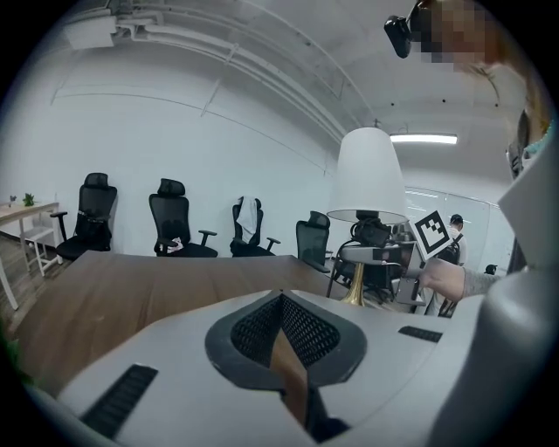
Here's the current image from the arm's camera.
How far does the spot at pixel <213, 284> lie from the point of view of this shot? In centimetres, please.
roughly 44.9 centimetres
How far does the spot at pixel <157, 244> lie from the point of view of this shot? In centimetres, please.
roughly 101.6 centimetres
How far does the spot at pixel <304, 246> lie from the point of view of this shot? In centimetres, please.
roughly 134.7 centimetres
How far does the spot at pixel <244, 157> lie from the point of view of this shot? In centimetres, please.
roughly 174.4 centimetres
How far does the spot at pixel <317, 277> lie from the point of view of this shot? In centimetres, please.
roughly 71.1 centimetres
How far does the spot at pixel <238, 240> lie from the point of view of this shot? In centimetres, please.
roughly 149.7 centimetres
